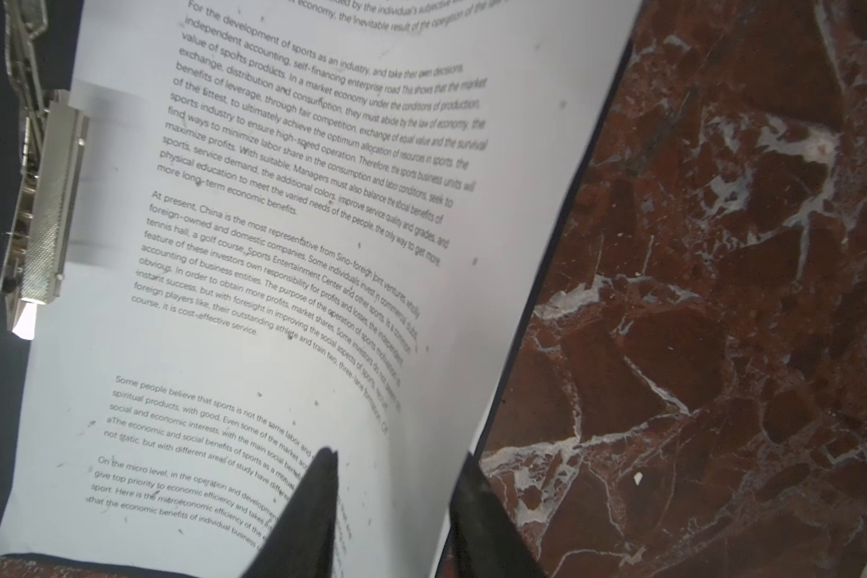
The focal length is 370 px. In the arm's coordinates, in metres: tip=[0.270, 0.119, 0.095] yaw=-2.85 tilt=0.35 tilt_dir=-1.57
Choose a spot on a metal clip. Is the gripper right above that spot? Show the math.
Metal clip: at (52, 127)
Where the gripper would land: (366, 345)
Gap right in the image ≈ -0.110 m
Gap up in the image ≈ 0.088 m
Image right, in the arm's axes = (cos(yaw), sin(yaw)) = (cos(-2.85), sin(-2.85)) = (-0.958, -0.287)
Image up, in the arm's axes = (-sin(yaw), cos(yaw)) = (0.287, -0.958)
Move = gap right * image right + gap up * image up = -0.110 * (-0.958, -0.287) + 0.088 * (0.287, -0.958) = (0.131, -0.053) m
New position = tip + move = (0.270, 0.119) + (0.131, -0.053) = (0.401, 0.066) m
Length of the move = sqrt(0.131^2 + (-0.053)^2) = 0.141 m
Lined up (within 0.02 m)? 0.141 >= 0.02, so no
